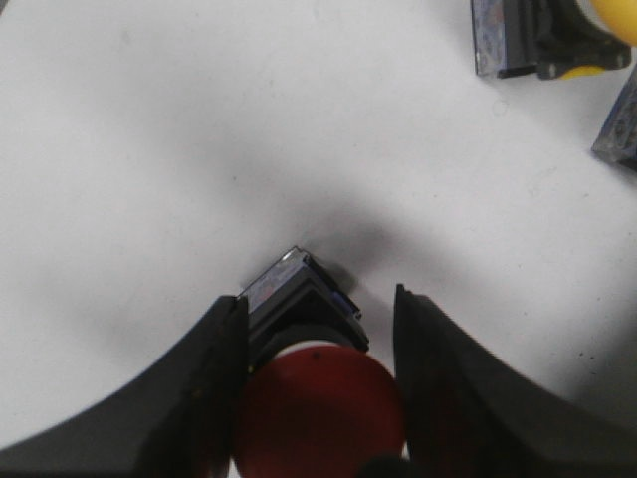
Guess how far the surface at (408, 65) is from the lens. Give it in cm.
16.6
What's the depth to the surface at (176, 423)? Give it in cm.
7.0
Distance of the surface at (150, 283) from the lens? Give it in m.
0.176
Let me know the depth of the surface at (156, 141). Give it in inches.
6.6
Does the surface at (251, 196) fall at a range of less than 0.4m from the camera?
yes
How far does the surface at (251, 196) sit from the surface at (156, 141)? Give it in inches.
1.4
